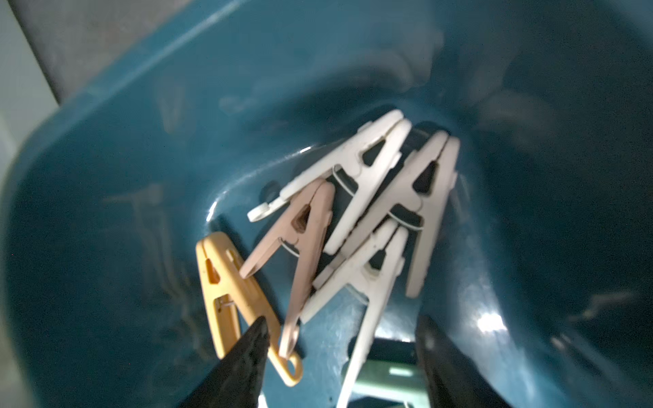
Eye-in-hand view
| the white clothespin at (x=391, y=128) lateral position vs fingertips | 1.9 cm to the right |
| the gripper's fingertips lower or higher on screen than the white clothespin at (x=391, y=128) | Lower |
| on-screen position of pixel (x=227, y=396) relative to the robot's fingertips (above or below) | Below |
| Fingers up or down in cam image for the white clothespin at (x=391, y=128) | Up |
